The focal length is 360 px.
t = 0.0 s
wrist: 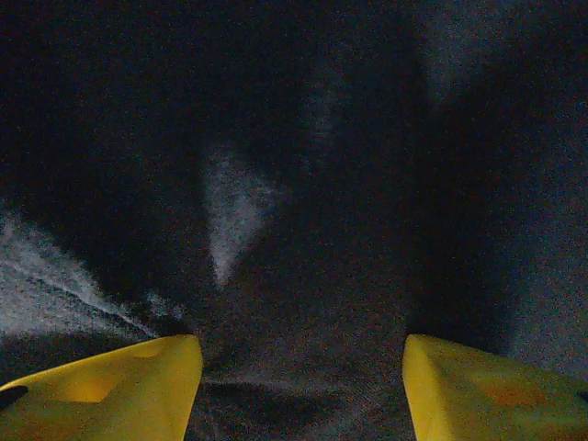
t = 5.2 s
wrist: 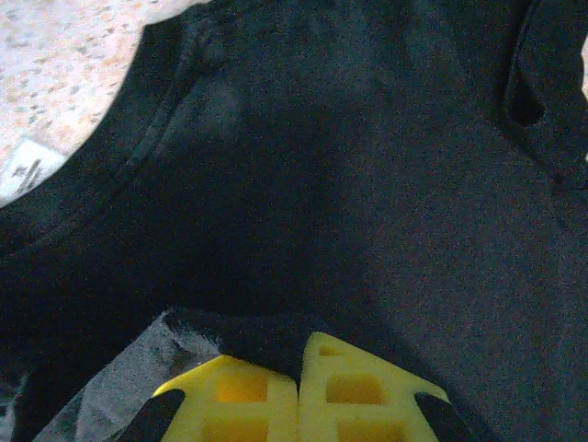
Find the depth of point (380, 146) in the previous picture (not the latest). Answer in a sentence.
The distance from the camera to point (380, 146) in the previous picture (not the latest) is 76 mm.

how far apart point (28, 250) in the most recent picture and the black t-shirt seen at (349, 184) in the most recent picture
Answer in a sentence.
As the crow flies, point (28, 250) in the most recent picture to the black t-shirt seen at (349, 184) in the most recent picture is 168 mm.

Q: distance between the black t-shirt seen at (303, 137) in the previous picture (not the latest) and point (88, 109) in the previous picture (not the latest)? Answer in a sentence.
The distance from the black t-shirt seen at (303, 137) in the previous picture (not the latest) to point (88, 109) in the previous picture (not the latest) is 42 mm.

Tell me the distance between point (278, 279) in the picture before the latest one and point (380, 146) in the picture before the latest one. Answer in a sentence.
Between point (278, 279) in the picture before the latest one and point (380, 146) in the picture before the latest one, the distance is 40 mm.

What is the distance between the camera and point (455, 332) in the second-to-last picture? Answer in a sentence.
Point (455, 332) in the second-to-last picture is at a depth of 96 mm.

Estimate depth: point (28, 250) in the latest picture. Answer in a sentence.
Seen from the camera, point (28, 250) in the latest picture lies at a depth of 166 mm.

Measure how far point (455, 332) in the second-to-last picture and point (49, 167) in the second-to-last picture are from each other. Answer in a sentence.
The real-world distance between point (455, 332) in the second-to-last picture and point (49, 167) in the second-to-last picture is approximately 104 mm.

